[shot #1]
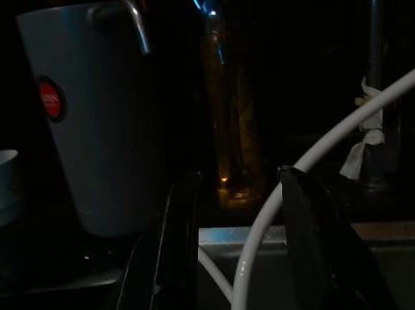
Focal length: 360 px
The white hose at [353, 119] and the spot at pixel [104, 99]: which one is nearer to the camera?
the white hose at [353, 119]
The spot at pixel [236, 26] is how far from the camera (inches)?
13.9 inches
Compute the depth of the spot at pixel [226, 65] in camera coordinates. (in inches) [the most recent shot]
14.0 inches
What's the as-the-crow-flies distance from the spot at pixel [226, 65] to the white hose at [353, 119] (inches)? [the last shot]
7.4 inches
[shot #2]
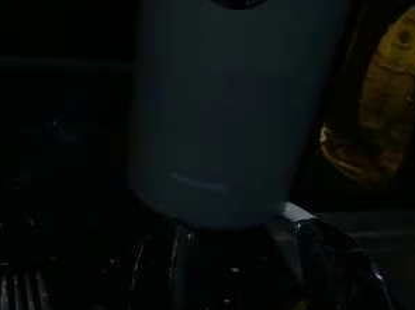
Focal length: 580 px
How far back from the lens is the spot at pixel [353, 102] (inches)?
16.6 inches
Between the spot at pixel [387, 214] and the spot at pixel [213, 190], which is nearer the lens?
the spot at pixel [213, 190]
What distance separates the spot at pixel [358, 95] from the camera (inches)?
16.5 inches
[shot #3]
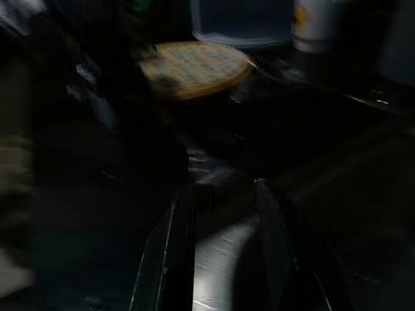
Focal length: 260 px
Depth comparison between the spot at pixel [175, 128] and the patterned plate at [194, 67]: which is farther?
the patterned plate at [194, 67]
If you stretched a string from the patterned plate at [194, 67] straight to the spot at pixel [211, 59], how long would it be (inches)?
1.4 inches
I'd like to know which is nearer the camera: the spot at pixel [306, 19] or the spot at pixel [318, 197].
the spot at pixel [318, 197]
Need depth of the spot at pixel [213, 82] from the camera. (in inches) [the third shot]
12.3 inches
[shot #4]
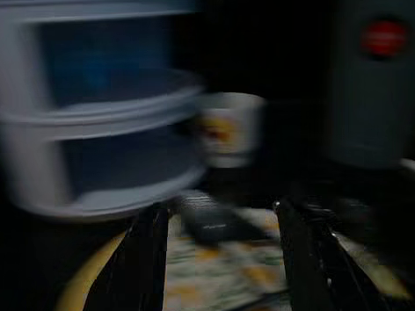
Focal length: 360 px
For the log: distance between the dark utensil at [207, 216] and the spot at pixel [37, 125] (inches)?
6.4 inches
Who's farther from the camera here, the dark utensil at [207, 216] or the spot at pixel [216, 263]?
the dark utensil at [207, 216]
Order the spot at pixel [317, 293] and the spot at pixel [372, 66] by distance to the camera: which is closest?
the spot at pixel [317, 293]
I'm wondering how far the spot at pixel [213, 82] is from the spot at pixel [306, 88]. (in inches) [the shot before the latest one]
4.5 inches
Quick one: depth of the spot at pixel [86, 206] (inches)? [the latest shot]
13.1 inches
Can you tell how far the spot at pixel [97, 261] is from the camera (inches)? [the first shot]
13.5 inches
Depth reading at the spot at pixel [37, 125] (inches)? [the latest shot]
11.8 inches
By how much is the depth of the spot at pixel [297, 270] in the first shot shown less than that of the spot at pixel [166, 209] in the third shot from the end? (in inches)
9.7 inches
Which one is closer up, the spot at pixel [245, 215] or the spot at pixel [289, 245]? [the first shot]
the spot at pixel [289, 245]
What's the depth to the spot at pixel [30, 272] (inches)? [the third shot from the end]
10.7 inches
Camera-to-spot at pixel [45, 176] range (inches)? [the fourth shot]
12.7 inches
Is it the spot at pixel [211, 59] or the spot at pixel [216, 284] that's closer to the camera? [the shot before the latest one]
the spot at pixel [216, 284]
